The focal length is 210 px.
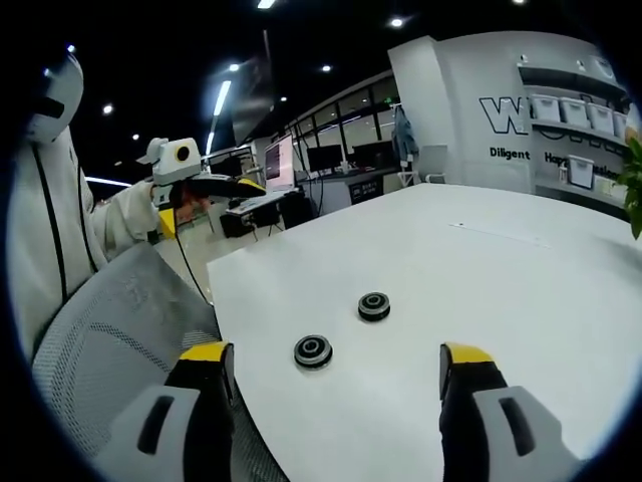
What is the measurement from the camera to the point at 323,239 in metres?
0.575

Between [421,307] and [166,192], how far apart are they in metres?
0.390

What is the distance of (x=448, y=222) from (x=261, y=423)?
0.595m

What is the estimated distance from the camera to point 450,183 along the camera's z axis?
6.743 feet

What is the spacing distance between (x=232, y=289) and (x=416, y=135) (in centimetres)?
266.4

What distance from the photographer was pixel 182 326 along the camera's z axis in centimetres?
23.3

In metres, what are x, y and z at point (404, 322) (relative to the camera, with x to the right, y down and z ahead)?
(0.094, 0.097, 0.247)

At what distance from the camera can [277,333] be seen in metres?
0.274

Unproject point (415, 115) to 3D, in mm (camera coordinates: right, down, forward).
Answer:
(1059, -1626, 2130)

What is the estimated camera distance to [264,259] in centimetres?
53.1

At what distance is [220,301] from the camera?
37.3 cm

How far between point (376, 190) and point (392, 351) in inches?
95.01

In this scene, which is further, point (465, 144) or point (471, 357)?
point (465, 144)

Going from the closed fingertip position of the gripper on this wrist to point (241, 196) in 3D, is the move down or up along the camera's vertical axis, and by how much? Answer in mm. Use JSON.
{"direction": "up", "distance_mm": 136}

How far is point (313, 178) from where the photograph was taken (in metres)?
2.772

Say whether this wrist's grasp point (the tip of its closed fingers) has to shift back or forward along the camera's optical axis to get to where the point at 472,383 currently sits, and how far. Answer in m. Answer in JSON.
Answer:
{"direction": "back", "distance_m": 0.046}

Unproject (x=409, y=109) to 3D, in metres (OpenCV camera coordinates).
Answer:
(1.002, -1.731, 2.153)

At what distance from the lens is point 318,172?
111.06 inches

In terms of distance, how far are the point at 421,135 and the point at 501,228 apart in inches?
90.40

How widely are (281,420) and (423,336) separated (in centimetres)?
18.1

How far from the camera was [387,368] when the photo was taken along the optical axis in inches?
7.54

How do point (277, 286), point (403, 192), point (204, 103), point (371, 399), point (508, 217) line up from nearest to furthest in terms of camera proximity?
1. point (371, 399)
2. point (277, 286)
3. point (508, 217)
4. point (403, 192)
5. point (204, 103)

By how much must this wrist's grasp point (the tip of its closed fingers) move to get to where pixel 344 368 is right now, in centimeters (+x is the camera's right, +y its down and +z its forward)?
(1.1, 7.0, 7.9)

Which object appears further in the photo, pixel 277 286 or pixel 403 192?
pixel 403 192

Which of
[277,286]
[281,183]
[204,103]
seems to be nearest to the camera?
[277,286]

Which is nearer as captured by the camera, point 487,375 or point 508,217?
point 487,375

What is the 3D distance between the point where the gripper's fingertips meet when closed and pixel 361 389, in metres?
0.097
